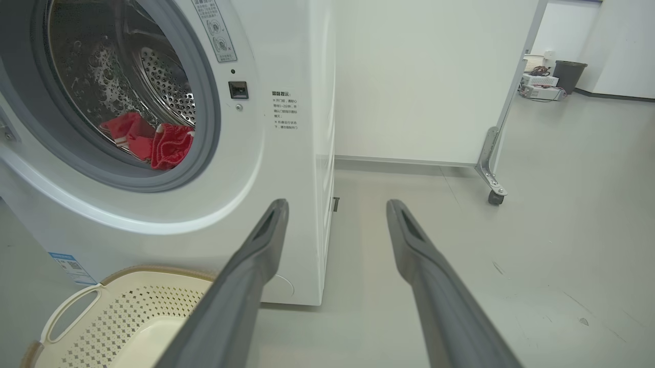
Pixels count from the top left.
<question>Is pixel <486, 294> set back farther from the camera than pixel <571, 183>?</question>
<answer>no</answer>
<question>pixel <521, 179> vs pixel <549, 110>, which is further away</question>
<answer>pixel <549, 110></answer>
<question>does pixel <479, 169> exceed 2000 mm in distance from the camera</question>
<answer>no</answer>
<question>What's the camera's distance to pixel <402, 94>? Use millimetres.</question>
<answer>907 mm</answer>
<question>How far is it from pixel <402, 94> over to pixel <479, 169>? Use millimetres.</question>
<answer>445 mm</answer>
<question>I'd like the distance from the camera to pixel <69, 197>. Use millimetres.</question>
<answer>430 mm</answer>
